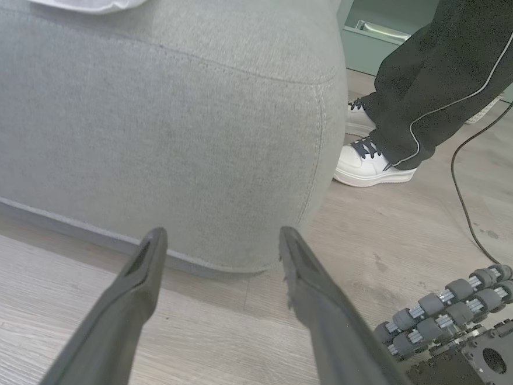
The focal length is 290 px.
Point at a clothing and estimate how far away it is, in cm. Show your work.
Location: (444, 75)
Edge pixels: (432, 21), (498, 94)
Apparent span = sqrt((498 - 432)^2 + (94 - 21)^2) = 98 px
True span: about 19.1 cm
Distance from the camera = focal length * true span / apparent span = 290 * 19.1 / 98 = 56.5 cm
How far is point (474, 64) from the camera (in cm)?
49.5
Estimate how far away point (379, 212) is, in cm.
66.7
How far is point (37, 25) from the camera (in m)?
0.217
